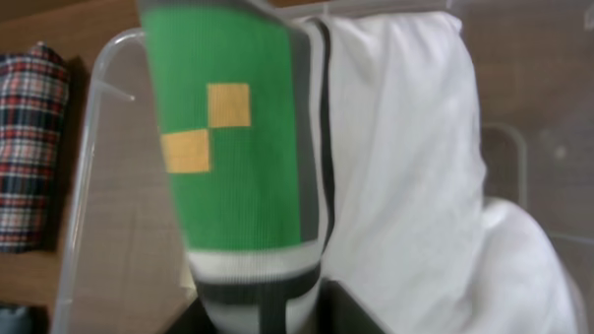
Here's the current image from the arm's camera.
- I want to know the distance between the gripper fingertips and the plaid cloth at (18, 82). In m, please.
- That's about 0.391 m.
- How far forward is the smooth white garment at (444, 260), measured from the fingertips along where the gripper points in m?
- The smooth white garment at (444, 260): 0.102 m.
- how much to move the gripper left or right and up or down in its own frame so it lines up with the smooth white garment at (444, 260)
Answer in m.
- It's 0.111 m right and 0.071 m down.
